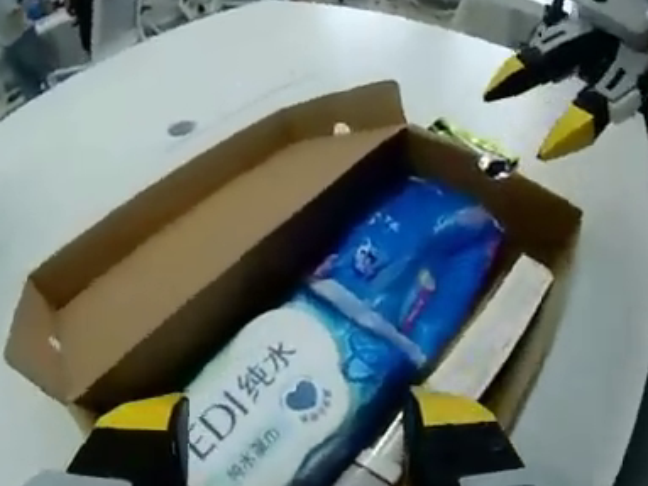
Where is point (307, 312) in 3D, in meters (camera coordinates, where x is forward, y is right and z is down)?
(0.189, -0.009, 0.037)

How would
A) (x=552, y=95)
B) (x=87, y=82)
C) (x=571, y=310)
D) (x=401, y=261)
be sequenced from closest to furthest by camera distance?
(x=401, y=261) < (x=571, y=310) < (x=552, y=95) < (x=87, y=82)

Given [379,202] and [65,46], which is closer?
[379,202]

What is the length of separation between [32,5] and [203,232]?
5.332 metres

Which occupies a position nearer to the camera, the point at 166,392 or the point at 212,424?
the point at 212,424

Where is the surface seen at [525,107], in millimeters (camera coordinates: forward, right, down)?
(472, 323, -209)

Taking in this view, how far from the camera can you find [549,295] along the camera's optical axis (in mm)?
190

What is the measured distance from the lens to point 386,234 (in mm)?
247

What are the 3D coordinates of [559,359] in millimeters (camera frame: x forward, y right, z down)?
(225, 186, 90)

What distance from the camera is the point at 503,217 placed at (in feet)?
0.821

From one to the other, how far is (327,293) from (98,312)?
15.0cm

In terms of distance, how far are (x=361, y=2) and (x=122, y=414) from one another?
14.010 ft

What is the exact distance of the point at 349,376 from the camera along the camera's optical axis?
17.2cm

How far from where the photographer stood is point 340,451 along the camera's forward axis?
6.26 inches

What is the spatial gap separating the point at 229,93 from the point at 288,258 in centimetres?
38.7

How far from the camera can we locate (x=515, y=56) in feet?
0.780

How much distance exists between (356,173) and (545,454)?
241 millimetres

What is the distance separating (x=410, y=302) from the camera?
212mm

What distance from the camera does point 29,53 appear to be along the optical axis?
1567 millimetres

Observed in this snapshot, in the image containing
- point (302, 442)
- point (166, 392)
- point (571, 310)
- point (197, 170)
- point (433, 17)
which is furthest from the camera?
point (433, 17)

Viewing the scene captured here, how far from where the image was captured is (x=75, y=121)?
498mm

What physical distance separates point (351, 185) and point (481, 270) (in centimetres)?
11.4

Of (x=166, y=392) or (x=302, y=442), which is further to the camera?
(x=166, y=392)
